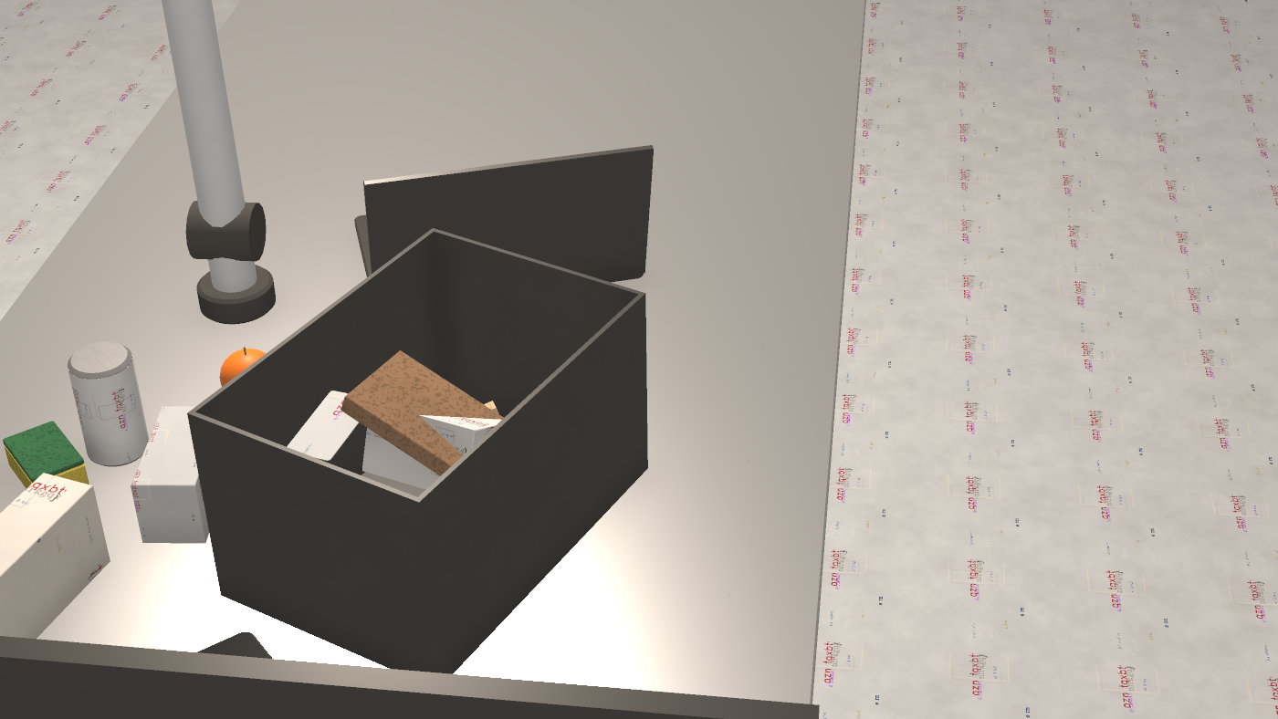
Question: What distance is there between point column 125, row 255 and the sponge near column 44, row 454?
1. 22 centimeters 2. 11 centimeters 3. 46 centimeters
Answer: 3.

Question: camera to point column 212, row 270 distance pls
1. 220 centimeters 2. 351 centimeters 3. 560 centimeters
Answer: 1.

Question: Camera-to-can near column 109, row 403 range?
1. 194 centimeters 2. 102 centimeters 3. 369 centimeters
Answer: 1.

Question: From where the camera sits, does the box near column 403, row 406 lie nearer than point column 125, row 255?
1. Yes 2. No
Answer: 1.

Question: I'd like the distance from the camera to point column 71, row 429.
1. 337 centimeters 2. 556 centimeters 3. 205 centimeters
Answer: 3.

